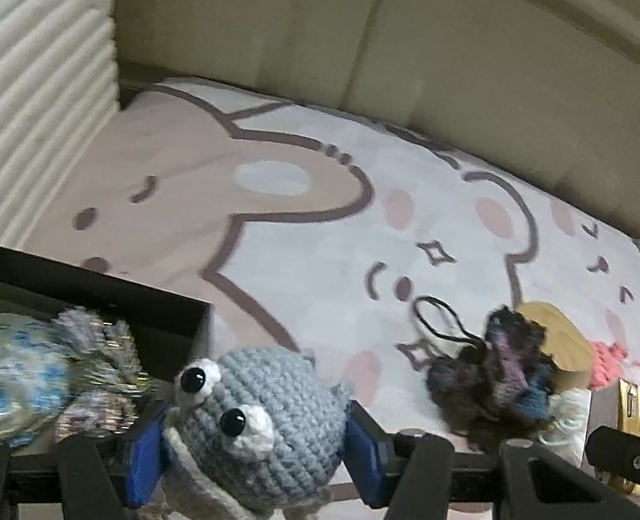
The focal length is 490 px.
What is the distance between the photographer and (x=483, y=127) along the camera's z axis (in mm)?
484

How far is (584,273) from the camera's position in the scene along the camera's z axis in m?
0.467

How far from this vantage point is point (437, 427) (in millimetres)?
325

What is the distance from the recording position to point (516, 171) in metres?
0.518

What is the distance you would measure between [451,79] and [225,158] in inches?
9.06

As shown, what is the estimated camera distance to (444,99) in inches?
18.49

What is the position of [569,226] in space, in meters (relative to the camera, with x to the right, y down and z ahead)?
(0.276, -0.041, 0.497)

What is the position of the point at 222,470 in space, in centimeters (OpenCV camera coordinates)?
(-2.3, 5.2, 11.2)

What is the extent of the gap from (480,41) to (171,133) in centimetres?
29.7

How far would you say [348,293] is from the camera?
0.372m

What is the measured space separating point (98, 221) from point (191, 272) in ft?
0.298

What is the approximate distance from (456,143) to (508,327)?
0.834ft

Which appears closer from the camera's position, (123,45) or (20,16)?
(20,16)

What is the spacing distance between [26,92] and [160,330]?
19.1 centimetres

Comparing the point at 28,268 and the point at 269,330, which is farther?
the point at 269,330

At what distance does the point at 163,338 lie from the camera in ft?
0.953

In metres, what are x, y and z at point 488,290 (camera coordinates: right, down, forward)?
(0.147, 0.024, 0.413)

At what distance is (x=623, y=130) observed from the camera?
439 millimetres

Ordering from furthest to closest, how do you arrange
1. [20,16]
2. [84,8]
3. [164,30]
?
[164,30] > [84,8] > [20,16]

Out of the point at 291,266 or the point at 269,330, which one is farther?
the point at 291,266

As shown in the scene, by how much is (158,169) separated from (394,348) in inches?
9.57

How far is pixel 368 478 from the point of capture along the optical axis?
0.352 feet

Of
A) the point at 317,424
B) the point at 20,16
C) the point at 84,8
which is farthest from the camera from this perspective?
the point at 84,8
